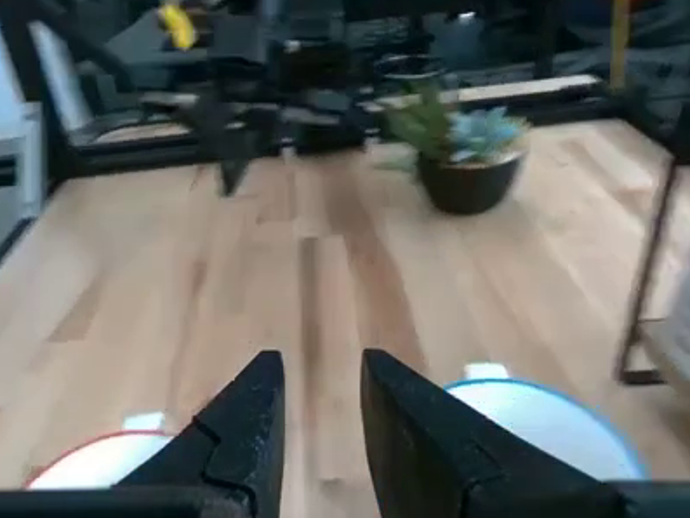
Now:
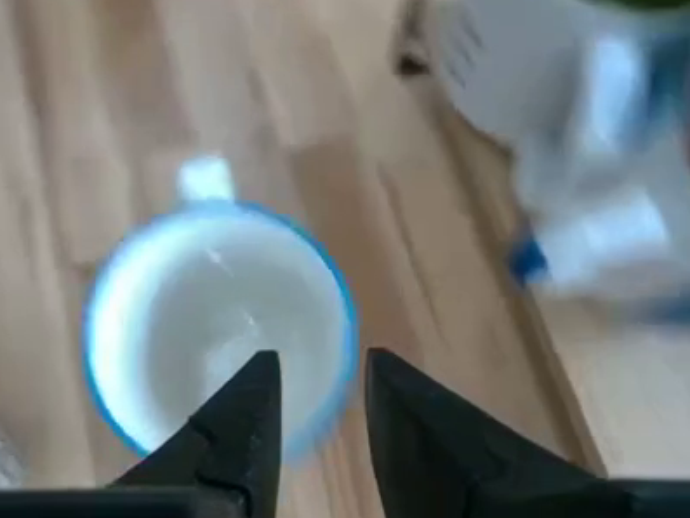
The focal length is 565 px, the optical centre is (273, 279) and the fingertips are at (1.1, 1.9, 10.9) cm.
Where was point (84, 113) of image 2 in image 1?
[345, 371]
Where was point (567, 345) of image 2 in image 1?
out of view
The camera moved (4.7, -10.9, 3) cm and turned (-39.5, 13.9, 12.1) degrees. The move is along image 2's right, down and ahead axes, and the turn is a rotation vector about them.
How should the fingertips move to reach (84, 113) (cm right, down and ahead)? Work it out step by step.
Match in image 1: (345, 371)
Lens distortion: small
Corrected for the turn = (345, 371) rotated by (39.5, -13.9, -12.1) degrees = (176, -54)
Shift in y = -54 - 113 = -167 px
Pixels from centre = -54 - 279 = -333 px
Depth = (focal length × move down - pixels from centre × move ahead) / shift = (565 × (-10.9) - (-333) × 3) / (-167) = (-6158.5 - (-999)) / (-167) = -5159.5 / (-167) = 30.9 cm
Right of the camera = (x - centre x) × depth / focal length = (84 - 273) × 30.9 / 565 = -10.3 cm
Down from the camera = (y - centre y) × depth / focal length = (113 - 279) × 30.9 / 565 = -9.1 cm
Offset = (right, down, depth) - fingertips = (-10.3, -9.1, 30.9) - (1.1, 1.9, 10.9) = (-11.4, -11.0, 20.0) cm
If I closed now, would that point be between the fingertips? no
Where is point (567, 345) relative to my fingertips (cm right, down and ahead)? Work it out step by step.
Match in image 1: out of view, so can't triangulate
Depth by eye ≈ 22.7 cm
Right of the camera = (x - centre x) × depth / focal length = (567 - 273) × 22.7 / 565 = 11.8 cm
Down from the camera = (y - centre y) × depth / focal length = (345 - 279) × 22.7 / 565 = 2.7 cm
Offset = (right, down, depth) - fingertips = (11.8, 2.7, 22.7) - (1.1, 1.9, 10.9) = (10.7, 0.8, 11.8) cm
If I closed now, would that point be between the fingertips? no
